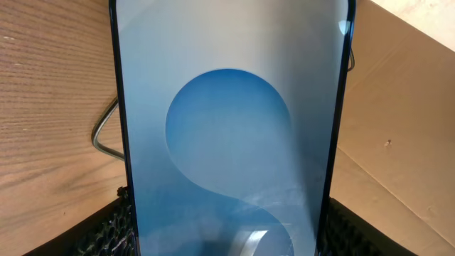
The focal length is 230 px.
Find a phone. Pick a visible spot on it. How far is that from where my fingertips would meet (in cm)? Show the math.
Where the fingertips would meet: pixel (227, 210), depth ≈ 9.5 cm
Phone: pixel (231, 65), depth ≈ 7.3 cm
Ahead = object depth - fingertip depth = 7.3 - 9.5 = -2.2 cm
Right of the fingertips ≈ 0.2 cm
Down from the fingertips ≈ -5.4 cm
Distance = √(ahead² + right² + down²) = √((-2.2)² + 0.2² + (-5.4)²) = 5.8 cm
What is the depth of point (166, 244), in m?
0.087
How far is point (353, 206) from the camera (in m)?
0.793
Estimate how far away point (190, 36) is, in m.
0.071
